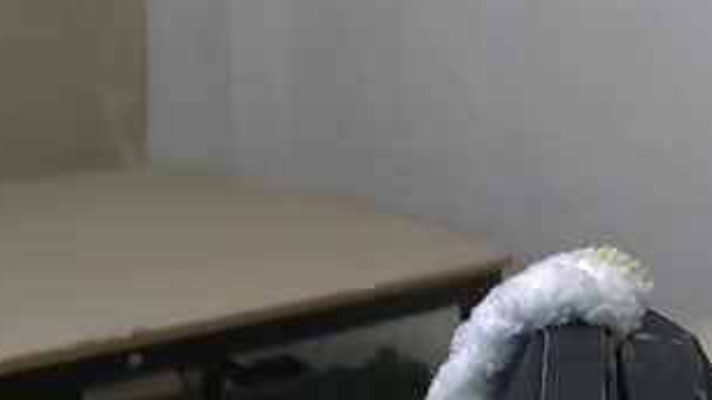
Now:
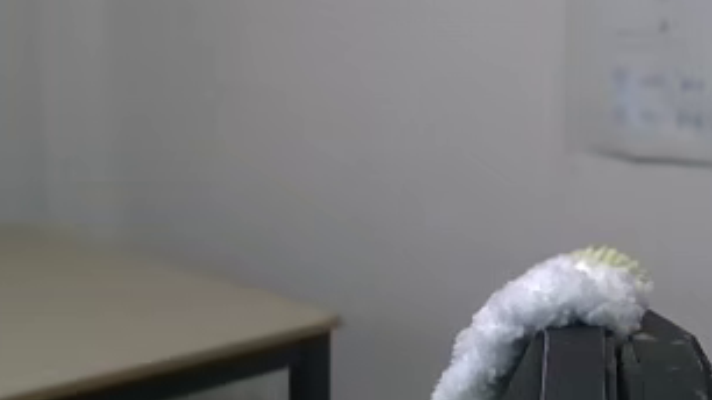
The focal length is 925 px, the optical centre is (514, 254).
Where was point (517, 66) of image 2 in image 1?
[695, 3]
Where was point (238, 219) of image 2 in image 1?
[408, 161]
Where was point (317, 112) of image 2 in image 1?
[487, 54]
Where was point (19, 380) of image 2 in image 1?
[213, 305]
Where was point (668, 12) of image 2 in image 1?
out of view
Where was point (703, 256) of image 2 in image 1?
out of view
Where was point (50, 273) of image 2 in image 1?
[235, 208]
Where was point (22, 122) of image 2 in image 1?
[208, 65]
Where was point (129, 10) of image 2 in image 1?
out of view
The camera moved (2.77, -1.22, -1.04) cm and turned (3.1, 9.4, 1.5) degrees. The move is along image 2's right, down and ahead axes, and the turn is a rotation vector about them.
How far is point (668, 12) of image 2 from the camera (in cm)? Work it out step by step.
Same point in image 1: out of view, so can't triangulate
Depth ≈ 130.8 cm
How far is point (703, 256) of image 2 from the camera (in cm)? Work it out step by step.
Same point in image 1: out of view, so can't triangulate
Depth ≈ 134.1 cm
